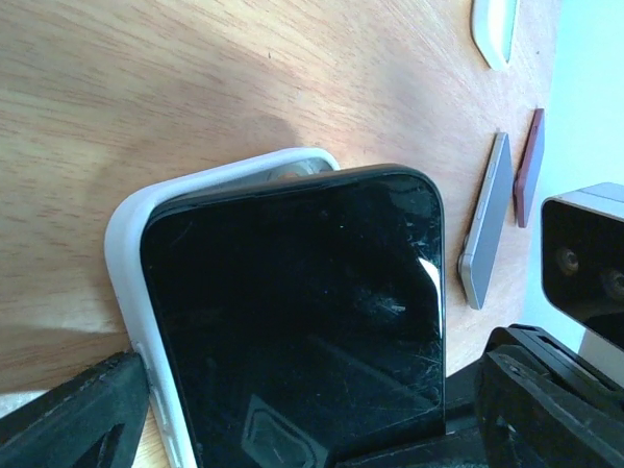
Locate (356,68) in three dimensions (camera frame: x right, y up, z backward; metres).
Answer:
(0.018, 0.066, -0.162)

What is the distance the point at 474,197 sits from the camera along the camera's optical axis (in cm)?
31.8

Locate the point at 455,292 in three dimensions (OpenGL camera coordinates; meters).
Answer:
(0.108, -0.044, -0.308)

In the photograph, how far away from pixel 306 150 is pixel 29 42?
79 mm

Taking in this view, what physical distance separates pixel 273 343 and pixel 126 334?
35mm

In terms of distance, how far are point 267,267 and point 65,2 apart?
0.065 metres

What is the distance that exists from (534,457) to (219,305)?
0.070 metres

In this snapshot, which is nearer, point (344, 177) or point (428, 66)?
point (344, 177)

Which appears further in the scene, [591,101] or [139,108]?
[591,101]

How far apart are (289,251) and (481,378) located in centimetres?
5.7

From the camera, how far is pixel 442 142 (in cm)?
24.7

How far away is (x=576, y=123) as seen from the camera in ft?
1.926

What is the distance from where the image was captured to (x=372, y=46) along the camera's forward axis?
17.0 cm

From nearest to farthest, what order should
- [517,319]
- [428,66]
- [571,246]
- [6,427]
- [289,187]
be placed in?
[6,427]
[289,187]
[571,246]
[428,66]
[517,319]

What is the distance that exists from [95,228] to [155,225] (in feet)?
0.057

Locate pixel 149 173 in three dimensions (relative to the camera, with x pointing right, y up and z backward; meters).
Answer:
(-0.038, 0.014, -0.095)

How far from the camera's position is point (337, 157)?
157 mm

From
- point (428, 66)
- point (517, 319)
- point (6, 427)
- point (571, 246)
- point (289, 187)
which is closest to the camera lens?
point (6, 427)

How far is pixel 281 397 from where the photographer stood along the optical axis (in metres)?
0.099

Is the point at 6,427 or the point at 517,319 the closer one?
the point at 6,427

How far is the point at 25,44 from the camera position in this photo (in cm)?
7.2

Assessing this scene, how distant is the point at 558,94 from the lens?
1.974ft

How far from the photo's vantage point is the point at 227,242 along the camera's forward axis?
84mm
